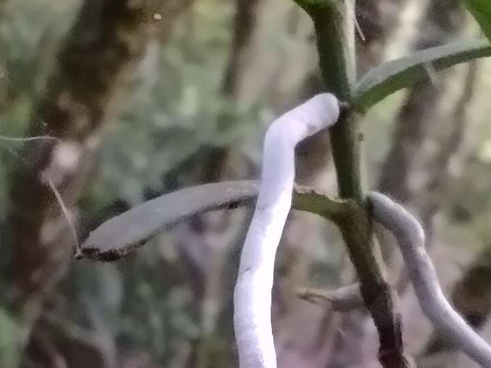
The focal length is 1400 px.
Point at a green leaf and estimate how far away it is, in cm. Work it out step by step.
Position in the image: (182, 209)
Endpoints: (82, 244), (331, 196)
Size in pixels = sqrt((331 - 82)^2 + (244 - 196)^2) = 254 px
Physical size ≈ 6.2 cm
Depth = focal length * physical size / size in pixels = 1400 * 6.2 / 254 = 34.2 cm
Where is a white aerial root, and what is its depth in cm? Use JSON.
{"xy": [261, 341], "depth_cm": 26.8}
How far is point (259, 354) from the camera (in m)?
0.266
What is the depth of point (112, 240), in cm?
32.8
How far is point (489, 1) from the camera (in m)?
0.300
